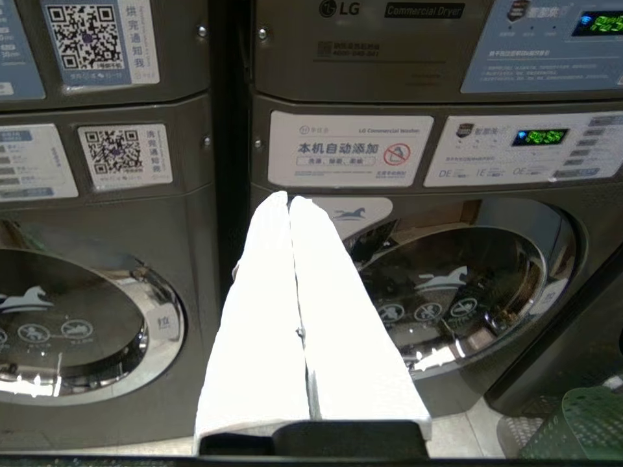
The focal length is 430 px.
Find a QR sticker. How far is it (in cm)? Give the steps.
Location: (126, 150)
Edges: (86, 159), (168, 150)
Size in pixels = √((168 - 86)² + (159 - 150)²) = 82 px
True size ≈ 9.9 cm
Distance from the camera = focal length × true size / size in pixels = 430 × 9.9 / 82 = 51.9 cm
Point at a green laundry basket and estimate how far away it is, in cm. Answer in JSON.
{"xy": [605, 425], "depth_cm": 110.3}
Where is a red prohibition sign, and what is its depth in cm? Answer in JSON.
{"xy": [397, 153], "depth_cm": 53.3}
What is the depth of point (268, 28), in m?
0.436
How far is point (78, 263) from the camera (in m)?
0.644
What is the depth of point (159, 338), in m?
0.811
